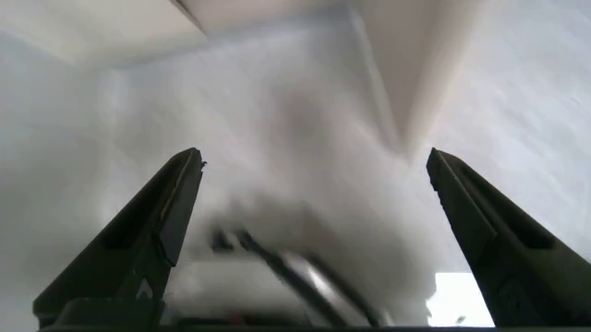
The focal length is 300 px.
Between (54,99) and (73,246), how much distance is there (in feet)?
1.418

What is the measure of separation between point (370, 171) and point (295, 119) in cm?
23.7

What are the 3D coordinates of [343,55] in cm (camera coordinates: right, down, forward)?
(13.0, -28.5, 78.4)

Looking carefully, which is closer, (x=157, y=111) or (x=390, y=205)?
(x=390, y=205)

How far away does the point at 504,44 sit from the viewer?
66.5 cm

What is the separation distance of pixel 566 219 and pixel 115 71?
4.201 feet

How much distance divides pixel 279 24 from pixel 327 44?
0.161 m

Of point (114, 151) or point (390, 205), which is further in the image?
point (114, 151)

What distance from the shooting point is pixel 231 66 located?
0.889 meters

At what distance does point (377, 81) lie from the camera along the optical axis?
2.435 ft

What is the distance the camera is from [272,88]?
32.94 inches

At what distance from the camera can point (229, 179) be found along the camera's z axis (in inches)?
32.05

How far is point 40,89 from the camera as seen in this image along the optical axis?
831mm

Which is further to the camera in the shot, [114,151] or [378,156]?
[114,151]

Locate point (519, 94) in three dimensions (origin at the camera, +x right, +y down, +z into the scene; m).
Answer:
(0.484, -0.152, 0.643)

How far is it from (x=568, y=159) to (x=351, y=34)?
21.42 inches

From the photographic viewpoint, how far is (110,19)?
2.358 feet

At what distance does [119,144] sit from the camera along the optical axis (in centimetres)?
97.3

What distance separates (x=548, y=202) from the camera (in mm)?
574

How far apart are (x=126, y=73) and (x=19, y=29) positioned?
0.971ft

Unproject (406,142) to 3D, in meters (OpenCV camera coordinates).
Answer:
(0.259, -0.052, 0.694)
